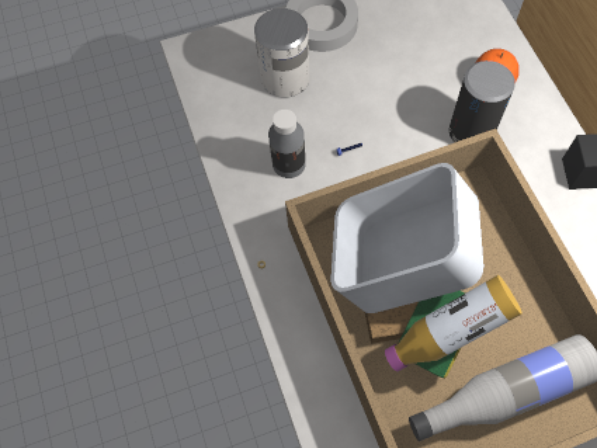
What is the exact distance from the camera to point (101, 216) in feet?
5.567

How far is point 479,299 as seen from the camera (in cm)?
69.6

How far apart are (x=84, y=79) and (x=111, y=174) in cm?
33.4

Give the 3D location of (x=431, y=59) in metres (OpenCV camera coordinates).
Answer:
(0.207, -0.254, 1.009)

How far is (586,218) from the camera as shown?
2.882 feet

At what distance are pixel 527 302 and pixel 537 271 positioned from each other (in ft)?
0.155

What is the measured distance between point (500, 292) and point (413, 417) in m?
0.177

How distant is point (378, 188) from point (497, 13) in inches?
17.30

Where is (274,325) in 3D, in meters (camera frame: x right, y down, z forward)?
(-0.031, 0.131, 0.828)

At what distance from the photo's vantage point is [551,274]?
0.818 meters

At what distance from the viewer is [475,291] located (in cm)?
70.7

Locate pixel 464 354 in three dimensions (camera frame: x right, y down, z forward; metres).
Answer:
(0.210, 0.165, 0.797)

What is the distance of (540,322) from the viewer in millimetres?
812

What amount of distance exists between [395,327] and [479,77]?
34.2cm

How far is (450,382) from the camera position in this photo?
78.2cm

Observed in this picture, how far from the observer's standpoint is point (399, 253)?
811 mm

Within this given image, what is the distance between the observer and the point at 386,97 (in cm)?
98.1
